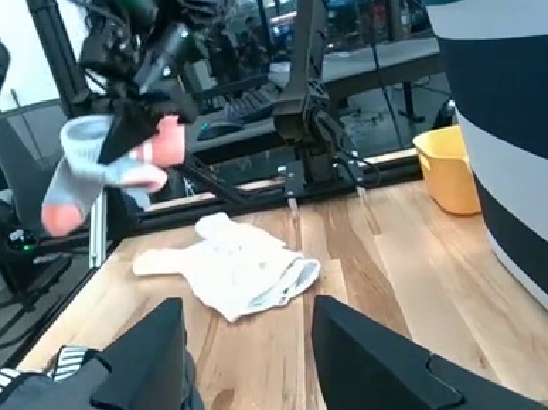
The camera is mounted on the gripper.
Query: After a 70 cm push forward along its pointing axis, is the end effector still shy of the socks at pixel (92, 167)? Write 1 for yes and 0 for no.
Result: 0
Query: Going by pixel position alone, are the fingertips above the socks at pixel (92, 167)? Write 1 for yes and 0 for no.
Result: 0.
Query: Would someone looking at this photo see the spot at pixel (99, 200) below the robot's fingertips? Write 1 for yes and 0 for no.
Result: 0.
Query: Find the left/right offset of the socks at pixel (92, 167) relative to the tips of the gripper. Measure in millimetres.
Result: The lateral shift required before the jaws line up with the socks at pixel (92, 167) is 141 mm left.
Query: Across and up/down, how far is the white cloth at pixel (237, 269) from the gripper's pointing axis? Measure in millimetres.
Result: Aligning the claw with the white cloth at pixel (237, 269) in the end effector's frame takes 17 mm right and 165 mm down.
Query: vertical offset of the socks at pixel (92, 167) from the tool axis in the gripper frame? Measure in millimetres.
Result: The TCP, moving up or down in the gripper's own frame to center on the socks at pixel (92, 167), needs to go 51 mm down.
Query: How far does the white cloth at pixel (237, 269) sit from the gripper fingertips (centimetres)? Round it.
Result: From the end effector fingertips to the white cloth at pixel (237, 269) it is 42 cm.
